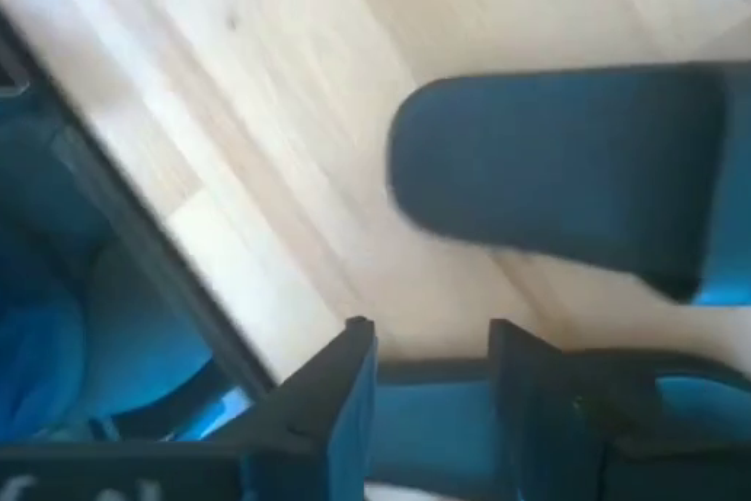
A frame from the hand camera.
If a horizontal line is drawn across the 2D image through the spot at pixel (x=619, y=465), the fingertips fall above it.
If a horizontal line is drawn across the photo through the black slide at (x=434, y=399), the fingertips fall above it.
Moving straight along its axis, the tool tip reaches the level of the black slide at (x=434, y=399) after 12.1 centimetres.
